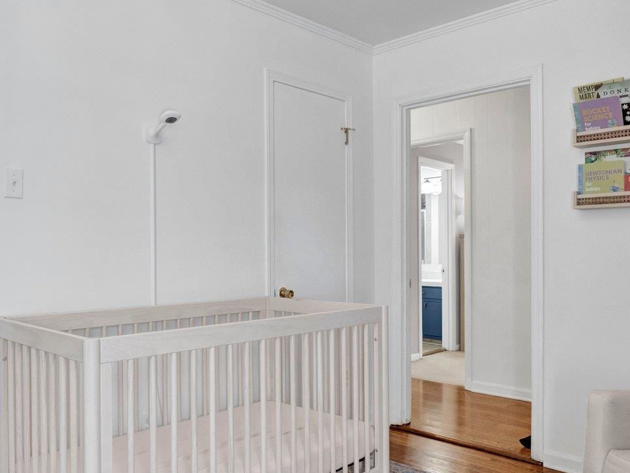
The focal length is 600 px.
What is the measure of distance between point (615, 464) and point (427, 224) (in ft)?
17.4

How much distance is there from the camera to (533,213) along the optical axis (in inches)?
121

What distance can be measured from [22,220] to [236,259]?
1062 millimetres

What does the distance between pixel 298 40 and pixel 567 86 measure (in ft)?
4.56

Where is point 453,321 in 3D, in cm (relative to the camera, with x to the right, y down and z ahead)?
(144, 91, 633)

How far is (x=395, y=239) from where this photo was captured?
370 cm

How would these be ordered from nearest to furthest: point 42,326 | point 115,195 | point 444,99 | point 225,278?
point 42,326, point 115,195, point 225,278, point 444,99

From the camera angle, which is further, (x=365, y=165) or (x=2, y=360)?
(x=365, y=165)

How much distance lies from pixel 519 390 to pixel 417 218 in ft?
4.72

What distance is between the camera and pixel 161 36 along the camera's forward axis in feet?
8.66

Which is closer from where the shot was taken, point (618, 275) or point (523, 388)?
point (618, 275)

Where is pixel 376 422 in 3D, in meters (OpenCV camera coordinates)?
(0.25, 0.77, 2.44)

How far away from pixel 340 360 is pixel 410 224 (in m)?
1.77

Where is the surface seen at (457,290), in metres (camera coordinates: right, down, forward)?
(1.49, 0.58, 6.36)

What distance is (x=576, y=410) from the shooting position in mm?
2902

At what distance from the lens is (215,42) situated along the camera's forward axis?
288cm

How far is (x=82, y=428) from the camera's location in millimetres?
1483

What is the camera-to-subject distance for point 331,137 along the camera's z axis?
3.51 meters

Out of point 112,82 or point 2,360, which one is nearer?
point 2,360

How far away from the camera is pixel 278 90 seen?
10.5 feet

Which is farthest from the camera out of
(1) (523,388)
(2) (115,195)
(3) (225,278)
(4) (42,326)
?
(1) (523,388)

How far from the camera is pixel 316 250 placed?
3.36m

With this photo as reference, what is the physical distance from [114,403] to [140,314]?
0.41 m
